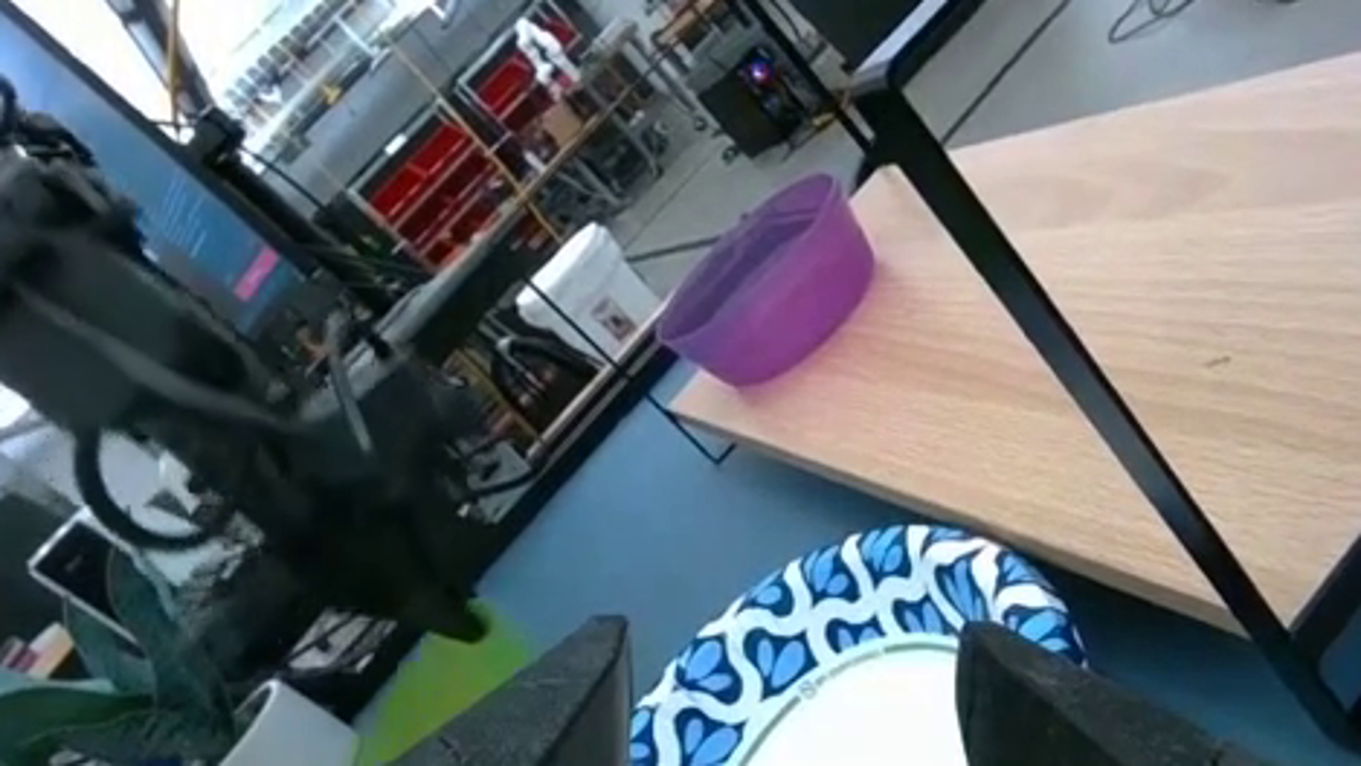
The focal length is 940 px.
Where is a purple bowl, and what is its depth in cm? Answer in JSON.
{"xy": [779, 279], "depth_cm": 44.9}
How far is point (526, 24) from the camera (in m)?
4.194
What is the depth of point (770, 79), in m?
3.766
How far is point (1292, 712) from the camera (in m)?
0.230
